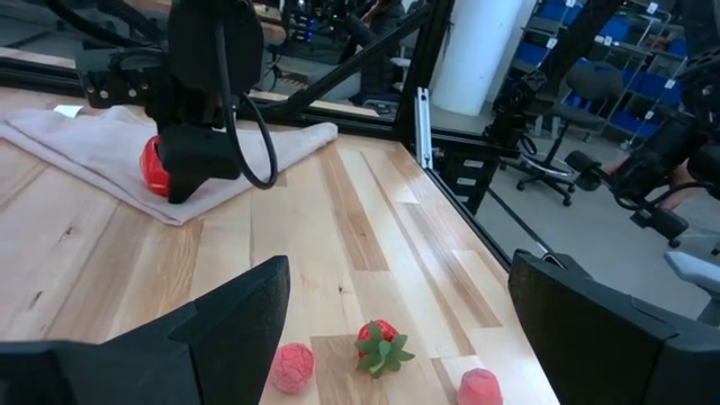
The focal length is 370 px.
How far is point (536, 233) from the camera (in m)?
2.51
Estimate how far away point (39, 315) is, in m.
0.23
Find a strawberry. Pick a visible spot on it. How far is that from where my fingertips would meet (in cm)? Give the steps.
Where the fingertips would meet: at (397, 269), depth ≈ 11.0 cm
Strawberry: at (380, 342), depth ≈ 24.7 cm
Forward = object depth − fingertip depth = 24.7 − 11.0 = 13.7 cm
Right of the fingertips ≈ 0.1 cm
Down from the fingertips ≈ 7.4 cm
Distance = √(forward² + right² + down²) = √(13.7² + 0.1² + 7.4²) = 15.6 cm
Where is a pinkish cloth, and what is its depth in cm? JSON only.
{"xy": [91, 145], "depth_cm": 39.9}
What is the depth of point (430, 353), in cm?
28.5
